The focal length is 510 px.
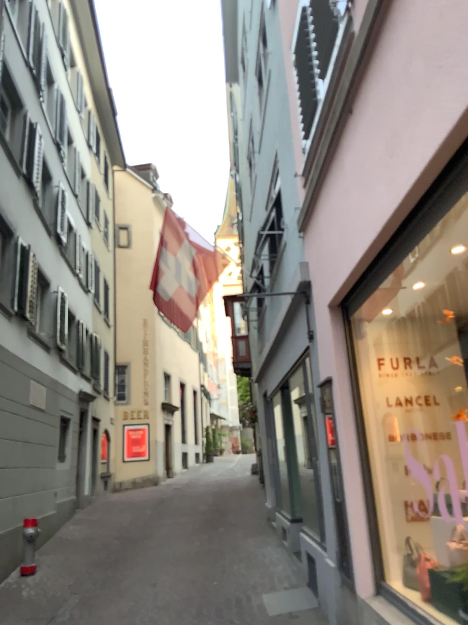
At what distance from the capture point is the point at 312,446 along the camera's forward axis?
4.92m

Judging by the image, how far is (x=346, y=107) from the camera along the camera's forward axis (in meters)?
3.32

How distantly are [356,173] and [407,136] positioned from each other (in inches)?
33.5

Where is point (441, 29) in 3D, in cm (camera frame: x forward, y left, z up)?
(198, -80, 109)

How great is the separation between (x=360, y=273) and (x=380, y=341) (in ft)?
3.13

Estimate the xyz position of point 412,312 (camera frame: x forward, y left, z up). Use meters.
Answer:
(4.04, -1.40, -0.01)

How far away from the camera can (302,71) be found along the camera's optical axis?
4109mm

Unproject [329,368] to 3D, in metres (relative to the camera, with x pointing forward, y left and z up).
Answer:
(4.19, -0.77, -0.47)

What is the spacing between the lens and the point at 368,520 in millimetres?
3736

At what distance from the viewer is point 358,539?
3689mm

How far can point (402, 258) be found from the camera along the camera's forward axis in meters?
2.97

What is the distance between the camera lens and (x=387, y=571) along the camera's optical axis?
3.70 m

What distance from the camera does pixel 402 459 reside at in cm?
386

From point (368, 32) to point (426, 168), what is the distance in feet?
3.50

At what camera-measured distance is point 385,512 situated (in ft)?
12.5
